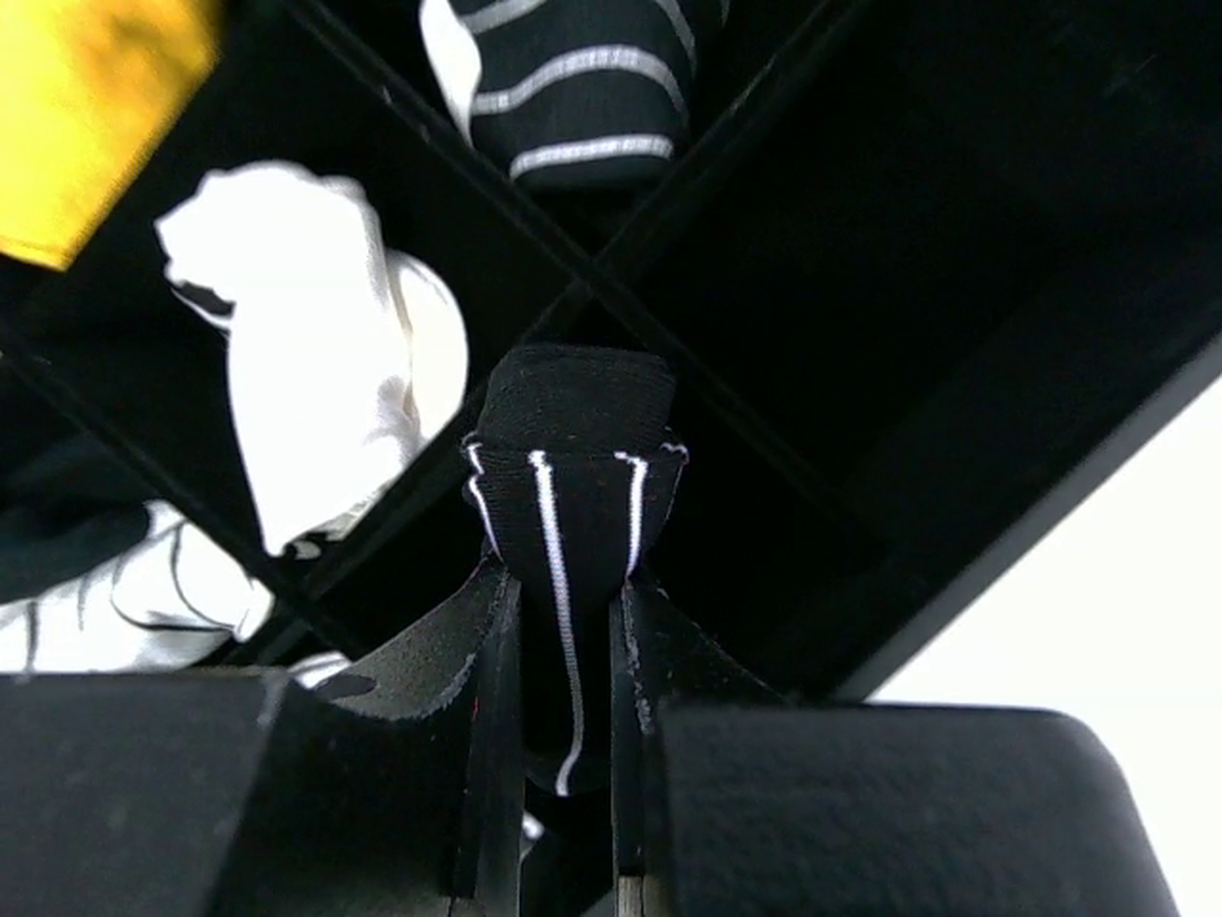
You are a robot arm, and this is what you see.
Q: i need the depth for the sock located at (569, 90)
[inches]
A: 5.4 inches
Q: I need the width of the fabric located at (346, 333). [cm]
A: 5.4 centimeters
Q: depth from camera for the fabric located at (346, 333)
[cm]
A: 15.9 centimeters
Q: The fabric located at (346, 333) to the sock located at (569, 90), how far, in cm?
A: 6.7 centimeters
